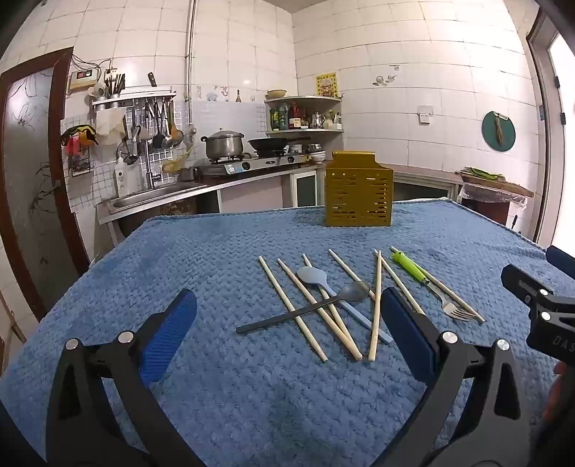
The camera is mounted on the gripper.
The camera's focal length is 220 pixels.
What's the distance to the blue towel-covered table @ (x=214, y=258) from the camera position?
[A] 179 mm
[B] 381 mm
B
please estimate depth for the dark grey spoon @ (x=354, y=291)
[A] 548 mm
[B] 1132 mm
[C] 266 mm
[D] 129 mm
C
whats closer to the camera the pale blue spoon @ (x=313, y=277) or the pot @ (x=224, y=143)
[A] the pot
[B] the pale blue spoon
B
How far does the camera sit from the spot at pixel (x=290, y=146)?
[A] 3853 mm
[B] 2109 mm
[C] 7040 mm
B
How far is the mustard slotted utensil holder @ (x=357, y=190) to the dark grey spoon @ (x=354, y=291)?
[A] 128 mm
[B] 261 mm
B
